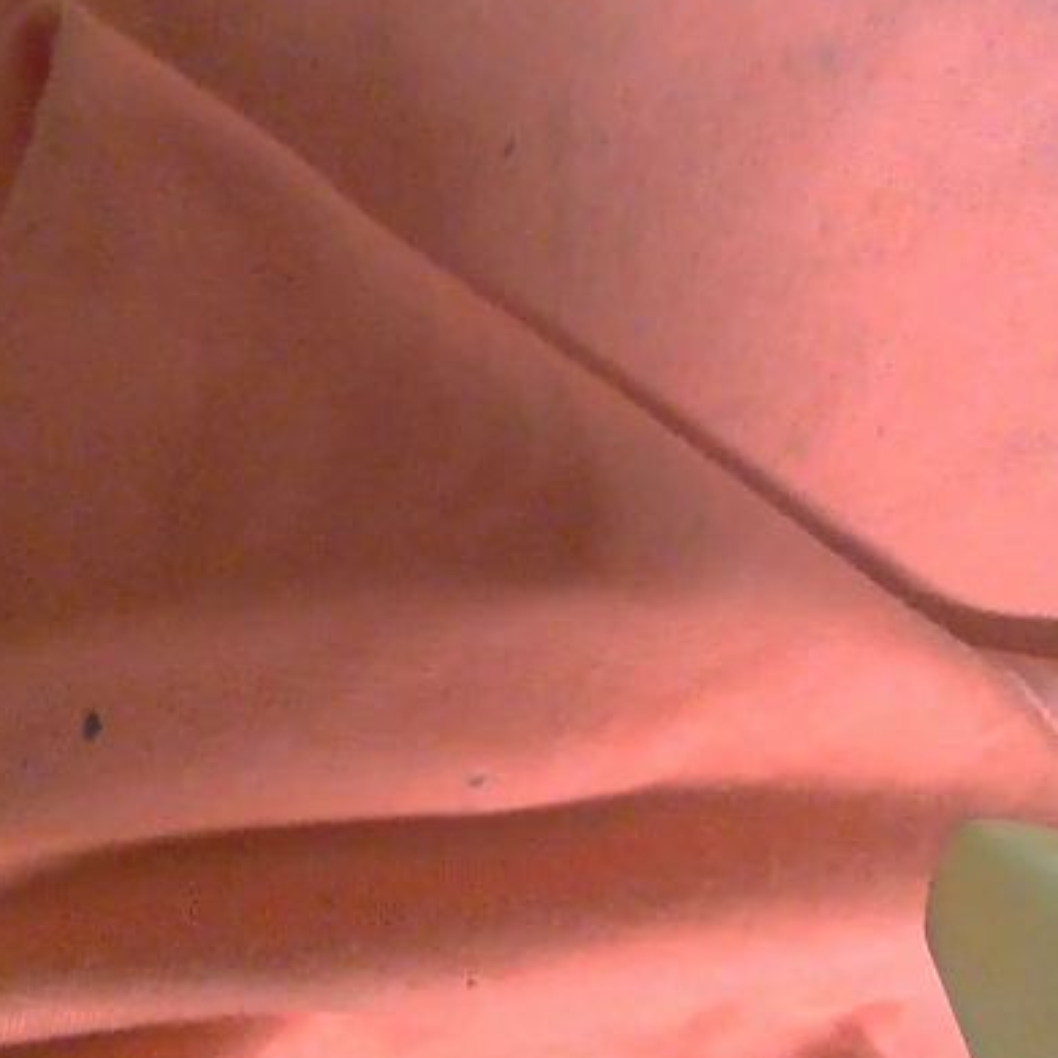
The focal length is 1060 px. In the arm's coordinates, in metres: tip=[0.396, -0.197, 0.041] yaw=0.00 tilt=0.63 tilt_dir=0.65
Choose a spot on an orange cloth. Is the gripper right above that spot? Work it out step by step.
Orange cloth: at (221, 519)
Spot straight below the gripper: (284, 790)
Offset right in the picture ≈ -0.006 m
Offset up in the picture ≈ 0.030 m
Picture right, in the arm's axes = (cos(yaw), sin(yaw)) = (cos(0.00), sin(0.00)) = (1.000, 0.000)
Picture up, in the arm's axes = (-sin(yaw), cos(yaw)) = (0.000, 1.000)
Move = offset right × picture right + offset up × picture up = -0.006 × (1.000, 0.000) + 0.030 × (0.000, 1.000) = (-0.006, 0.030) m
Goal = tip + move = (0.396, -0.197) + (-0.006, 0.030) = (0.390, -0.167) m
Length of the move = √((-0.006)² + 0.030²) = 0.031 m
Lined up (within 0.02 m)? 0.031 ≥ 0.02, so no
